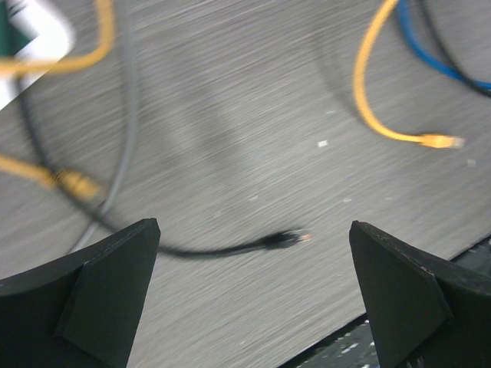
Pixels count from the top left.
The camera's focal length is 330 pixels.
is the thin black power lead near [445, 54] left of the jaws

No.

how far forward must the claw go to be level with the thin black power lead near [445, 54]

About 0.227 m along the axis.

